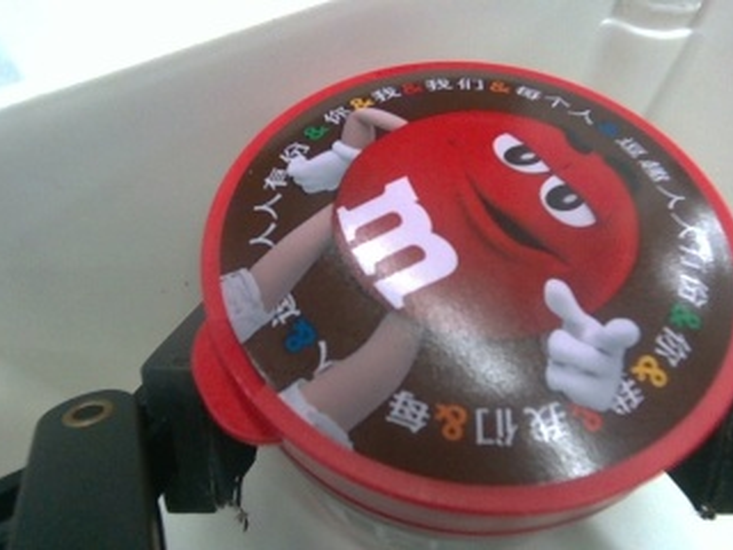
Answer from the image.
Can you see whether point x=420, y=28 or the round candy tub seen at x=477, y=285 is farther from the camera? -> Of point x=420, y=28 and the round candy tub seen at x=477, y=285, the one with the larger depth is point x=420, y=28.
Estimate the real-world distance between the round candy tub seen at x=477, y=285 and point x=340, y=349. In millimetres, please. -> The vector from the round candy tub seen at x=477, y=285 to point x=340, y=349 has a length of 15 mm.
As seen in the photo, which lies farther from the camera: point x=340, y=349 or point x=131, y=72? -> Given point x=340, y=349 and point x=131, y=72, the farther one from the lens is point x=131, y=72.
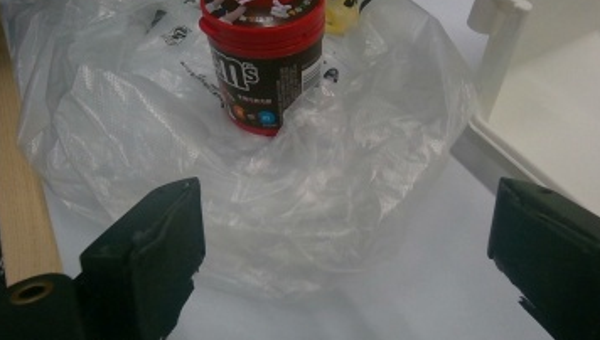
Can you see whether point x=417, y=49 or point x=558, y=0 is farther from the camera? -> Of point x=417, y=49 and point x=558, y=0, the one with the larger depth is point x=558, y=0.
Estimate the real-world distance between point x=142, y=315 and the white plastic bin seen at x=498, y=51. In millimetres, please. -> The vector from point x=142, y=315 to the white plastic bin seen at x=498, y=51 has a length of 194 mm.
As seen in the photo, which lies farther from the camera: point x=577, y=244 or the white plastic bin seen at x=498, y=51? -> Given point x=577, y=244 and the white plastic bin seen at x=498, y=51, the farther one from the lens is the white plastic bin seen at x=498, y=51.
